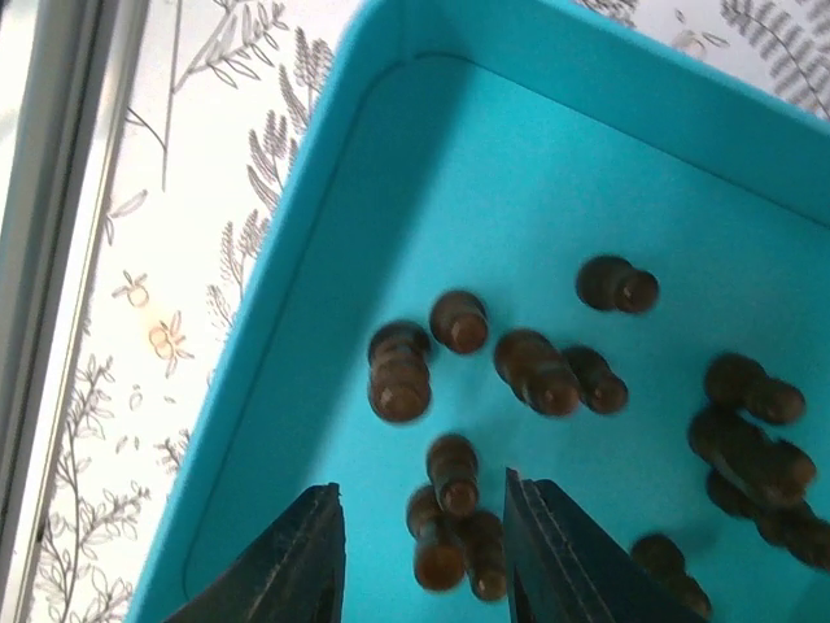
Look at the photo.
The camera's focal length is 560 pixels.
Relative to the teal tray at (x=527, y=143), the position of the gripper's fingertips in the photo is lower.
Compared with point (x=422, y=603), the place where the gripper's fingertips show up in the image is higher.
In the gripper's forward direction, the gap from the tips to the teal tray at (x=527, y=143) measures 9 cm.
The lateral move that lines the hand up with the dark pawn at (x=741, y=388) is 8 cm to the right.
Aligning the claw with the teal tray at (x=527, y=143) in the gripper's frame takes 2 cm to the right and 5 cm up.
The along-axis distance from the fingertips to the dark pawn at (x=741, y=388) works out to 6 cm.
